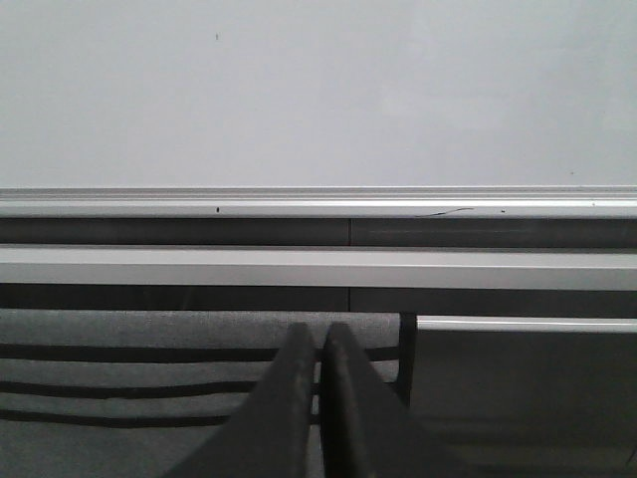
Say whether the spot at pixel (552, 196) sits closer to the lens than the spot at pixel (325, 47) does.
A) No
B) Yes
A
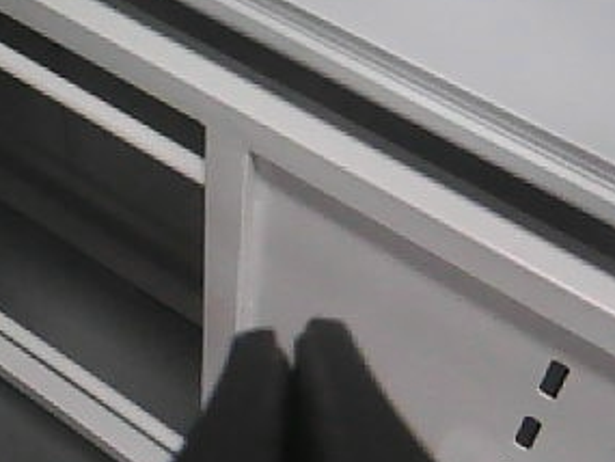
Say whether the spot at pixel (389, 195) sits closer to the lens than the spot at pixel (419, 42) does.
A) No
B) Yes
A
